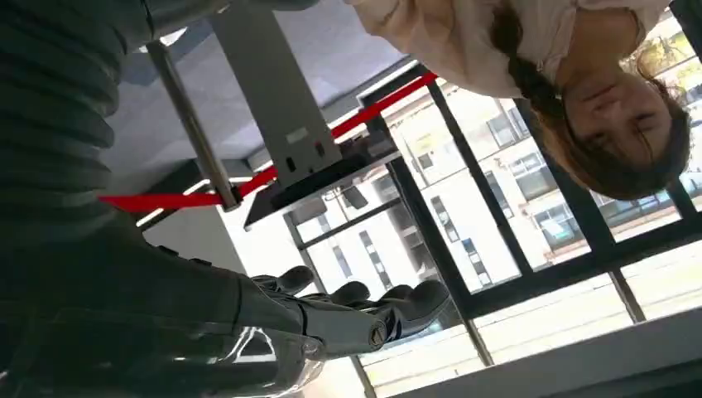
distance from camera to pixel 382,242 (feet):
11.9
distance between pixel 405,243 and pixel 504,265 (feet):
3.1
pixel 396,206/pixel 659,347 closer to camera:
pixel 659,347
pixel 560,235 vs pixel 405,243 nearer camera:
pixel 560,235
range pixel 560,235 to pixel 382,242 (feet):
5.2
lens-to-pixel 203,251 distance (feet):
10.1
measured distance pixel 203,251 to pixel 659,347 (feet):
11.6
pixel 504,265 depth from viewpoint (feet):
10.7
